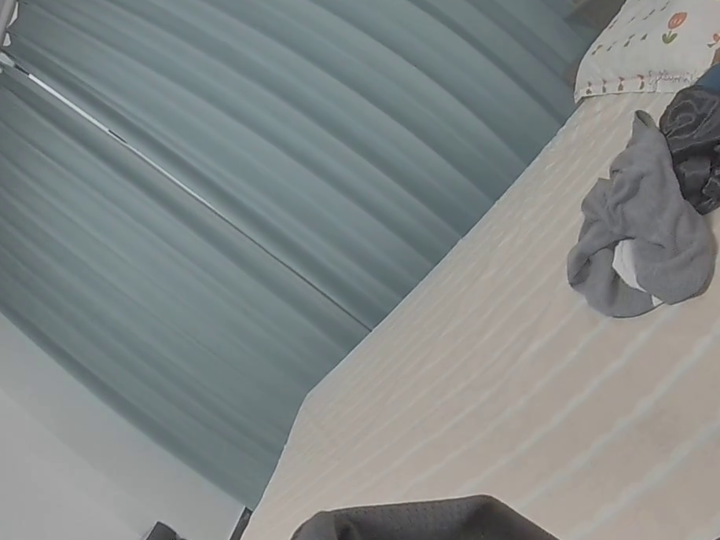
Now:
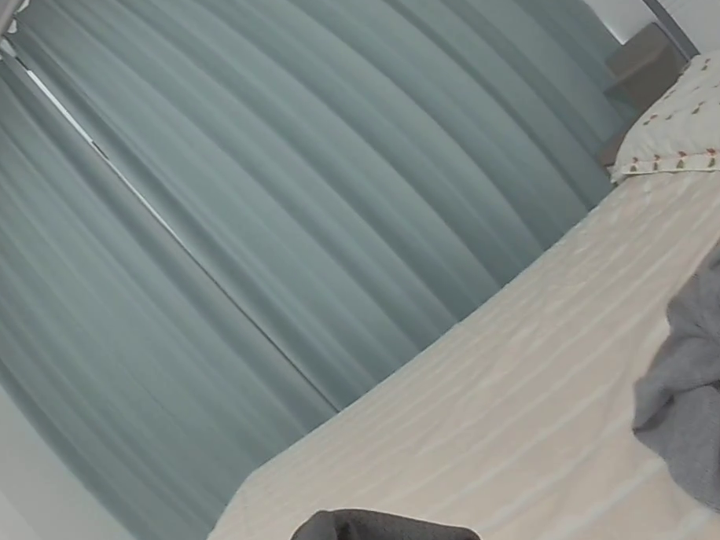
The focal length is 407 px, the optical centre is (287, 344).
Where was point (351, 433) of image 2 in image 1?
[388, 338]
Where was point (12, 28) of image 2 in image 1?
[7, 41]
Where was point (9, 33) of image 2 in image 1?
[5, 46]
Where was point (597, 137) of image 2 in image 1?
[563, 59]
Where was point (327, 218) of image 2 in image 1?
[338, 166]
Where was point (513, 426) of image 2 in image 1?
[503, 301]
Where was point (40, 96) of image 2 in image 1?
[49, 98]
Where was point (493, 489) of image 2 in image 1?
[492, 340]
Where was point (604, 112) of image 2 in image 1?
[566, 36]
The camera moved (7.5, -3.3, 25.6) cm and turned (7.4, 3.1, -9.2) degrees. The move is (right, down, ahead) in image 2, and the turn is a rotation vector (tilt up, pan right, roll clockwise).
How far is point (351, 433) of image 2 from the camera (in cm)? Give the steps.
In image 1: (388, 338)
Lens distortion: small
With the camera's turn undone = (388, 338) rotated by (-7.4, -3.1, 9.2) degrees = (361, 405)
Parallax in y = 405 − 433 = -28 px
Pixels from centre = 405 − 344 = 61 px
Depth = (focal length × move down − pixels from centre × move ahead) ÷ parallax = (407 × (-3.3) − 61 × 25.6) ÷ (-28) = (-1343.1 − 1561.6) ÷ (-28) = -2904.7 ÷ (-28) = 103.7 cm
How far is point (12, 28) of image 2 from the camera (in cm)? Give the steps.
In image 1: (7, 41)
Lens distortion: too large to triangulate
Depth by eye ≈ 153.4 cm
